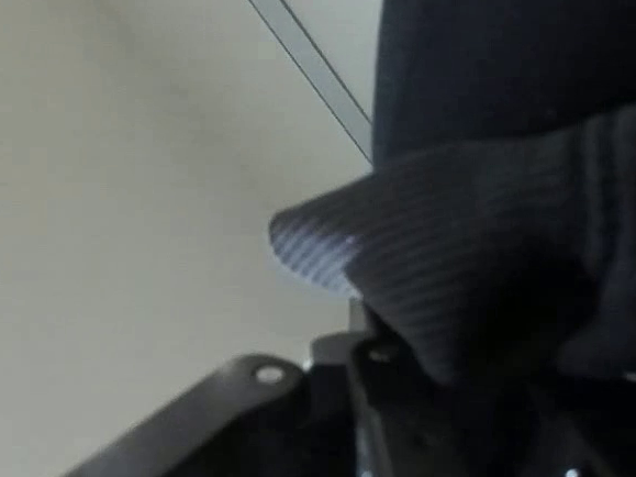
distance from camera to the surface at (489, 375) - 12.2 cm
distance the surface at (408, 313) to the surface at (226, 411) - 2.9 cm
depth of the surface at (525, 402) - 12.9 cm
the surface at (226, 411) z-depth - 11.1 cm
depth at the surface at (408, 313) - 11.7 cm
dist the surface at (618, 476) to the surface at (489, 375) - 3.0 cm
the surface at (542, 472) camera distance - 12.8 cm
